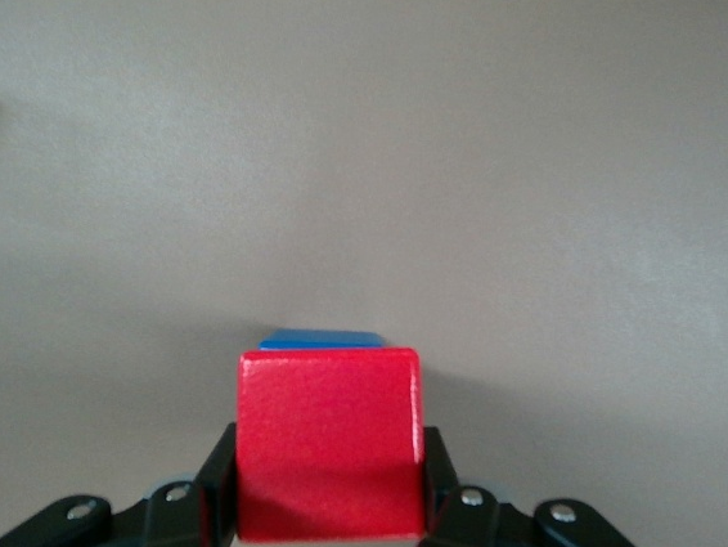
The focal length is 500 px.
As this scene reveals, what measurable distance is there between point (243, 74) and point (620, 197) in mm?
192

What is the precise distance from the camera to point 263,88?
23.5 centimetres

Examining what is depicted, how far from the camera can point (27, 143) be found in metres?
0.23

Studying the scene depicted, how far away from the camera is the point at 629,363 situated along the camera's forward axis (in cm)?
24.1

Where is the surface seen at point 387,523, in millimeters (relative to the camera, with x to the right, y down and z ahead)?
(7, 69, 137)

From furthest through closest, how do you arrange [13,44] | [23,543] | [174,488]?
1. [13,44]
2. [174,488]
3. [23,543]

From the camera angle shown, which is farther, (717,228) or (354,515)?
(717,228)

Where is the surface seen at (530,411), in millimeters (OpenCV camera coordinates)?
(81, 67, 239)

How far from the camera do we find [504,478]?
238 millimetres

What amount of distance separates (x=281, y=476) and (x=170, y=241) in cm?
13.6

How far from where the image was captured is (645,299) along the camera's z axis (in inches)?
9.53

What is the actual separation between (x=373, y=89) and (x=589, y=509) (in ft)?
0.64

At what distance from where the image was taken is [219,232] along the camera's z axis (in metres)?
0.23

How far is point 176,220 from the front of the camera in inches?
9.16

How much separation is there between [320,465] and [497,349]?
12.6 centimetres

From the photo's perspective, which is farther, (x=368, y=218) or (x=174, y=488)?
(x=368, y=218)

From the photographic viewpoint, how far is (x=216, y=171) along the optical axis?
234mm
